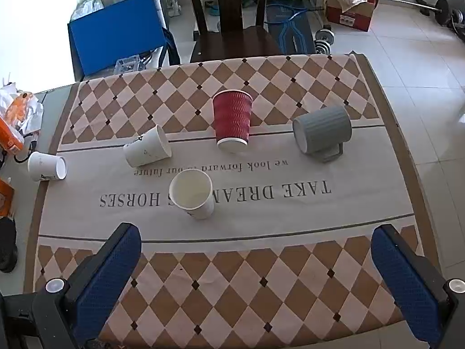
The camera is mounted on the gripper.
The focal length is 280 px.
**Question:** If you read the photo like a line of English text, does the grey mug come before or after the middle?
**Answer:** after

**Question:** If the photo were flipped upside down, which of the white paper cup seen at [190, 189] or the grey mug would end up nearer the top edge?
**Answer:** the white paper cup

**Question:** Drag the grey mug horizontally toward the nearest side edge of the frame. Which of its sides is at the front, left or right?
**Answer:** right

